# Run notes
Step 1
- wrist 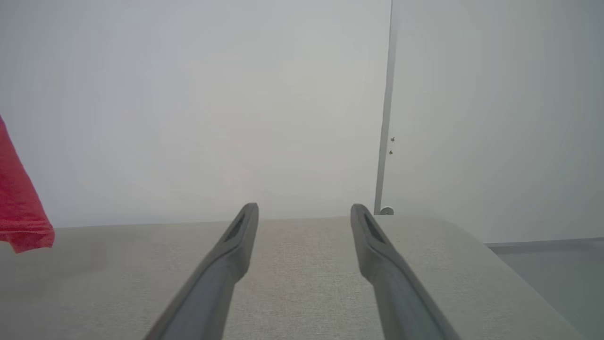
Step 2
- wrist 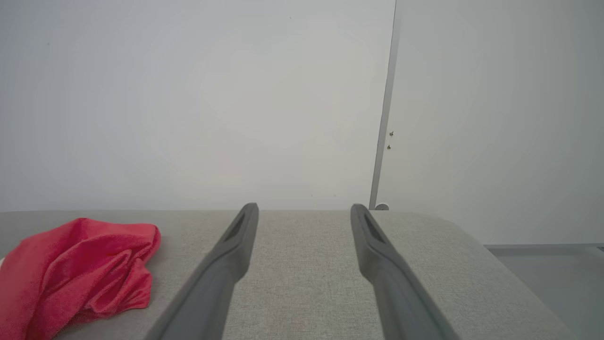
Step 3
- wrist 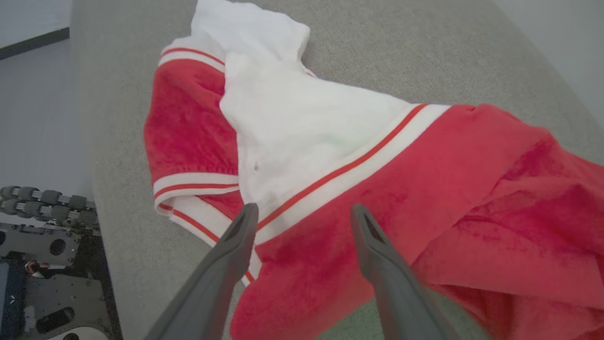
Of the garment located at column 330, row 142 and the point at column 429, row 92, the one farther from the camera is the point at column 429, row 92.
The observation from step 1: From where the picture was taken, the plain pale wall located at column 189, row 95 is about 53.1 centimetres away.
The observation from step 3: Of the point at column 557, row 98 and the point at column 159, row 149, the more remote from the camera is the point at column 557, row 98.
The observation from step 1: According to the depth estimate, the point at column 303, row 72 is 53.0 centimetres from the camera.
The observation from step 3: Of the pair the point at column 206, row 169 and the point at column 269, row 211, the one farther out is the point at column 206, row 169.
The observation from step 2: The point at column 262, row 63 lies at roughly 50.6 centimetres from the camera.
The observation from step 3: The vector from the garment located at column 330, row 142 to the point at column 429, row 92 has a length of 11.8 centimetres.
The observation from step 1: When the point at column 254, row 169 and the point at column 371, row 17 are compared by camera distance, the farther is the point at column 254, row 169.
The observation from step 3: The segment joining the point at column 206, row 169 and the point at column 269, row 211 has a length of 6.3 centimetres.
